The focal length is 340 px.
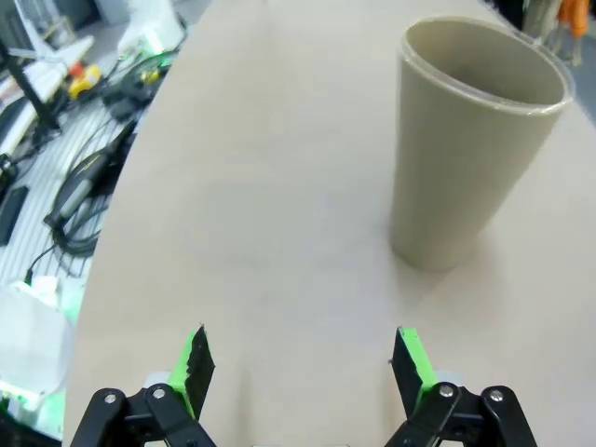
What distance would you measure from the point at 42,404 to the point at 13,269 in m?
0.290

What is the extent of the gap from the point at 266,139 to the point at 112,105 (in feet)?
1.868

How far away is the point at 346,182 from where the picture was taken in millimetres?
290

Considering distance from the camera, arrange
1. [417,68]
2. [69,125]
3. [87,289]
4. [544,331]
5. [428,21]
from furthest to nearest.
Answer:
[69,125] > [87,289] > [544,331] > [428,21] > [417,68]

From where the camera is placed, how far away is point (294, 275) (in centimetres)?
25.1

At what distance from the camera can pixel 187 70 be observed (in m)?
0.438

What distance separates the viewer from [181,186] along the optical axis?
1.024 ft

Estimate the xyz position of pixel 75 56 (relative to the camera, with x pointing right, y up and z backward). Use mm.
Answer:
(-726, 581, -814)

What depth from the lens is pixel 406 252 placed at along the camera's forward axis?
0.776 ft

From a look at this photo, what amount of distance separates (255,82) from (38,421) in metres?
0.553

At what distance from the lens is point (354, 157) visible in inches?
12.02

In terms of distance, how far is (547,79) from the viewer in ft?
0.416

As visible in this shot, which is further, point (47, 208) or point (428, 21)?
point (47, 208)

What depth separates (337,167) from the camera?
0.301 m

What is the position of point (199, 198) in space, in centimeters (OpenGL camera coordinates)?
(-9.2, 3.4, -30.1)

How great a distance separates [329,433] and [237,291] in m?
0.121

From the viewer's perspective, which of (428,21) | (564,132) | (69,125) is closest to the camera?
(428,21)

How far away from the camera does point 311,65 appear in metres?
0.399

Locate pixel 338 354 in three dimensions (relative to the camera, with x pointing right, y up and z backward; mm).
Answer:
(26, -80, -217)

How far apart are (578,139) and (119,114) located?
0.825 metres

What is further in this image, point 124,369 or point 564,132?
point 564,132

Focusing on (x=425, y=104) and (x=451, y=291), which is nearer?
(x=425, y=104)

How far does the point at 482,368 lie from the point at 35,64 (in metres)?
1.505
